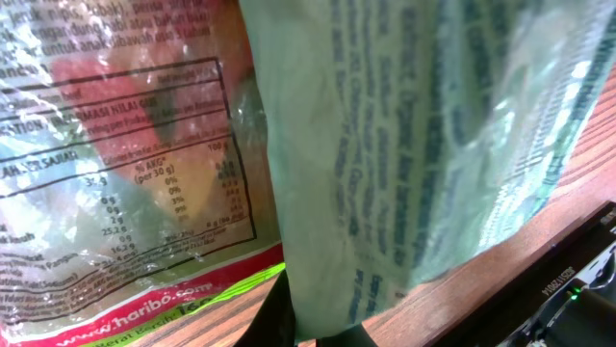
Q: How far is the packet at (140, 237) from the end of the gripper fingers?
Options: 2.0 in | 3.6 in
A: 2.0 in
